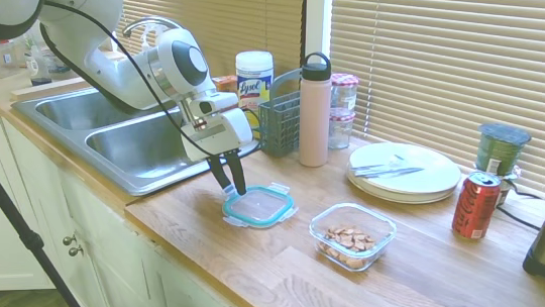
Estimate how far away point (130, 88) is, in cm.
68.6
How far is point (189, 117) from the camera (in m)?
0.786
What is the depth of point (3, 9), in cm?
31.9
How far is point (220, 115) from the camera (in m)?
0.746
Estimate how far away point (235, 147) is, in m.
0.807
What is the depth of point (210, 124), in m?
0.790
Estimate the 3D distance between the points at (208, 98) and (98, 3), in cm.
31.4
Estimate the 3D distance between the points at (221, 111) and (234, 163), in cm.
11.4
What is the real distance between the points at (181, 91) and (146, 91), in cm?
5.8
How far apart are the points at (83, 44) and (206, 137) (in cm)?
32.7
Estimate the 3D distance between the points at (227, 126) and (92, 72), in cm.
24.6
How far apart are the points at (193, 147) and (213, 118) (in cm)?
13.3
